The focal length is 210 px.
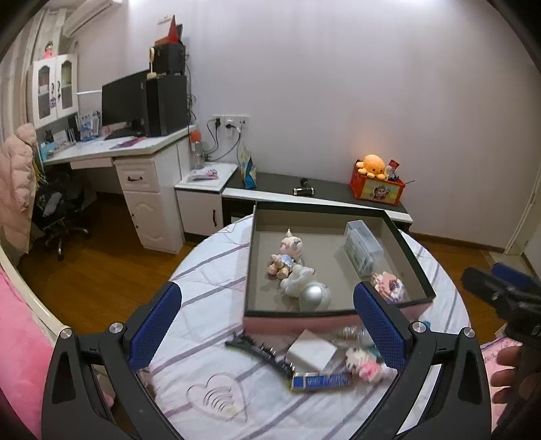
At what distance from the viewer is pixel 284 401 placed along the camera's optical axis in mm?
167

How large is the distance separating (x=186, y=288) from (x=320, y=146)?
1.245 m

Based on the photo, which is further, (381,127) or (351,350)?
(381,127)

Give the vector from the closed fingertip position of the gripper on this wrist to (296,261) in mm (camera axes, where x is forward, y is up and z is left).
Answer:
(201, -28, -51)

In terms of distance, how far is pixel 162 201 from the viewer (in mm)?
1051

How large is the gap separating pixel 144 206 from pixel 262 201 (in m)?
0.972

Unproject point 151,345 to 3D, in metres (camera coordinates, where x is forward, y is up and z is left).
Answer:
(0.069, -0.053, 0.049)

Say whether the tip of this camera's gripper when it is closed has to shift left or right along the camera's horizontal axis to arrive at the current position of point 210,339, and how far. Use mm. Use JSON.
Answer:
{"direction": "left", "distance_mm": 69}

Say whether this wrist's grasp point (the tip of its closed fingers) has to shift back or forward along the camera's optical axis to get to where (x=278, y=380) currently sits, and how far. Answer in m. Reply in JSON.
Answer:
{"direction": "forward", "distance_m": 0.059}

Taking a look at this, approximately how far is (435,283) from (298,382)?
1.078ft

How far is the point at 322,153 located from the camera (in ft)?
4.239

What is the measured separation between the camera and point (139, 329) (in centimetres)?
6.4

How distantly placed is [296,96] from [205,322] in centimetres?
128.1

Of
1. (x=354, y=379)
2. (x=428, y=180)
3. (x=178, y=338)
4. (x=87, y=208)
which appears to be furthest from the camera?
(x=87, y=208)

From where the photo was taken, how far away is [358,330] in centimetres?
22.4

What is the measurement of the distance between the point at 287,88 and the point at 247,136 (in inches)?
16.57

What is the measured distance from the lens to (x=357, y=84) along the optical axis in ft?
3.247

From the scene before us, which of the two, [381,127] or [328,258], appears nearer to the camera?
[328,258]

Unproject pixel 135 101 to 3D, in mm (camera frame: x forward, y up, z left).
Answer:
(1036, 832, 887)

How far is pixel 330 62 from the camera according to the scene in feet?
3.072

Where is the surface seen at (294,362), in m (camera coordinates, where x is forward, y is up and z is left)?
(0.208, -0.167, -0.035)

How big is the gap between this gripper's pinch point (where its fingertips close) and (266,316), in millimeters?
112

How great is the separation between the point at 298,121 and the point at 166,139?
2.625 ft

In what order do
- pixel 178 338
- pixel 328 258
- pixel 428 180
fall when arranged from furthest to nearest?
pixel 428 180
pixel 328 258
pixel 178 338

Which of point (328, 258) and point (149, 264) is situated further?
point (149, 264)

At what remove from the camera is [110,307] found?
88.7 centimetres

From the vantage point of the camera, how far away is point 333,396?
169 mm
